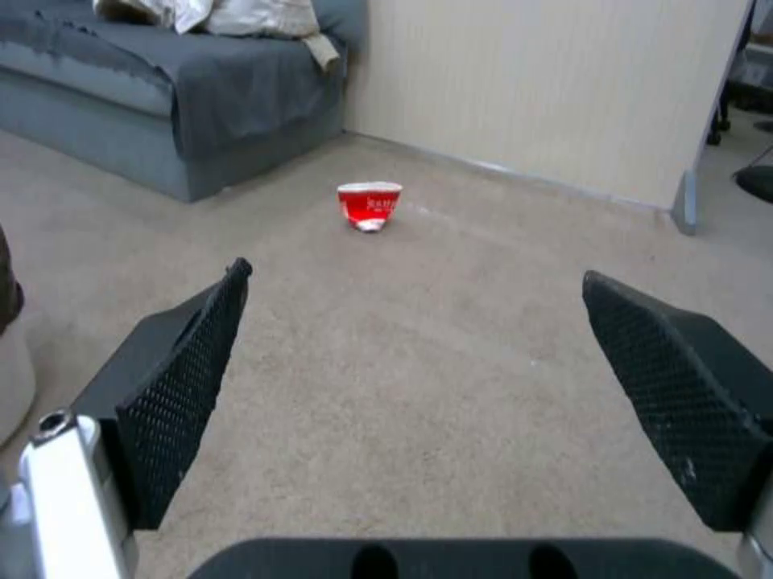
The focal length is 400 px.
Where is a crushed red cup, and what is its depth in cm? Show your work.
Pixel: (369, 203)
Edges: (341, 207), (394, 207)
Apparent span = 394 - 341 = 53 px
True span ≈ 13.3 cm
Depth = focal length * true span / apparent span = 400 * 13.3 / 53 = 100.4 cm
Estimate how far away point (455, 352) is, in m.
0.656
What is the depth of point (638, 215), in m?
1.177
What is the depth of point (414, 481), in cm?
47.6
